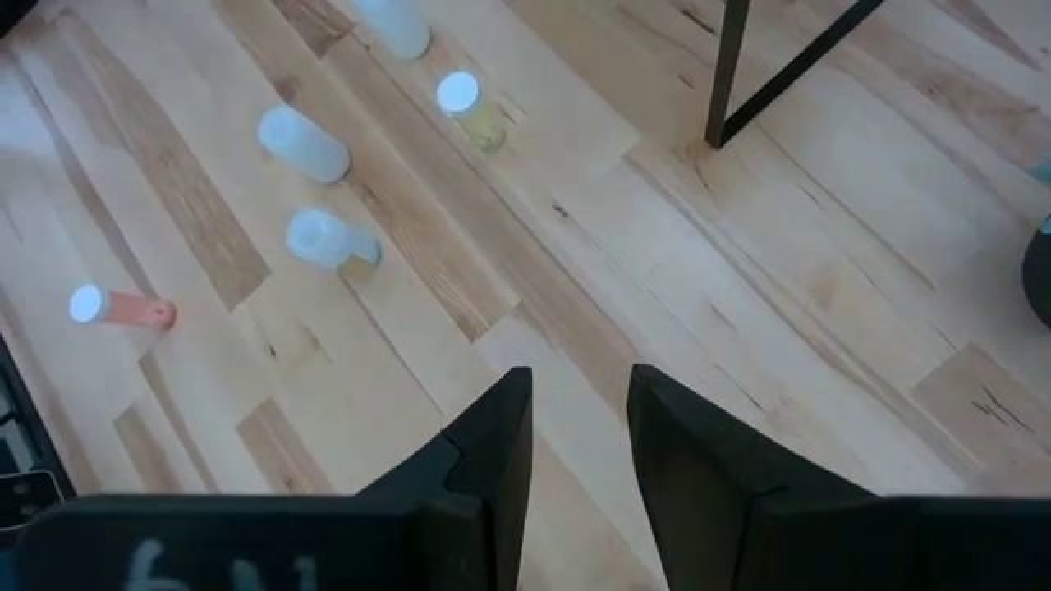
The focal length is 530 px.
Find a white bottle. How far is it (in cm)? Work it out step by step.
Position in the image: (293, 138)
Edges: (264, 117), (343, 172)
Span in the image = √((343 - 264)² + (172 - 117)²) = 96 px
Actual span ≈ 6.3 cm
Depth = focal length · actual span / span in the image = 530 · 6.3 / 96 = 34.8 cm
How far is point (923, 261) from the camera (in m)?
0.300
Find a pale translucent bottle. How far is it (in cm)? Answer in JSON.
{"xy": [477, 114], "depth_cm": 32.6}
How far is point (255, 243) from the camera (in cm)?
41.0
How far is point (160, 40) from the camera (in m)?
0.472
